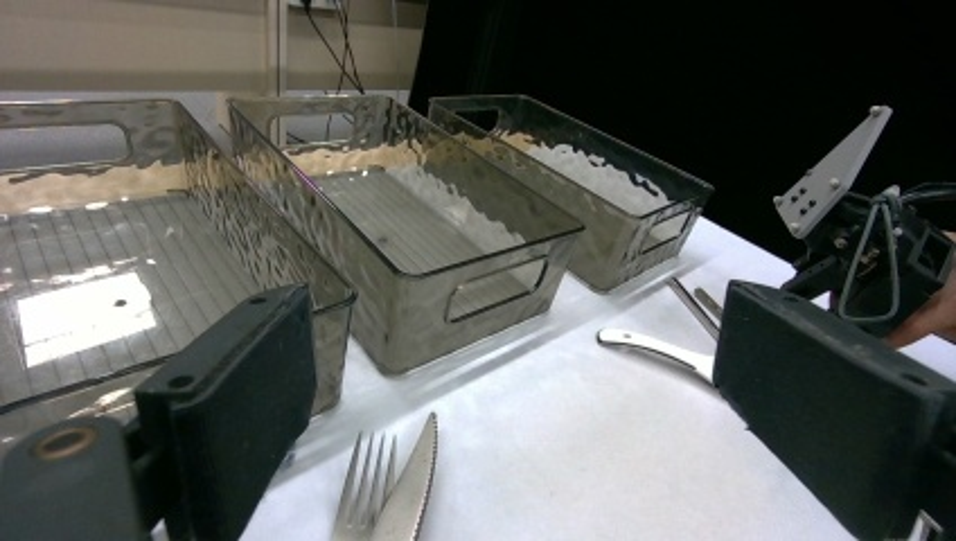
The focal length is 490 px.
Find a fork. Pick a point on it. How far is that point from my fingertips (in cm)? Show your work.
Where the fingertips would meet: at (519, 303), depth: about 11.4 cm
Fork: at (364, 499), depth: about 22.7 cm
Ahead = object depth - fingertip depth = 22.7 - 11.4 = 11.3 cm
Right of the fingertips: about -6.2 cm
Down from the fingertips: about 9.9 cm
Straight-line distance = sqrt(ahead^2 + right^2 + down^2) = sqrt(11.3^2 + (-6.2)^2 + 9.9^2) = 16.3 cm
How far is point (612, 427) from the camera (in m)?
0.295
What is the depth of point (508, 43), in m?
1.251
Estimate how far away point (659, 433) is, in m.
0.299
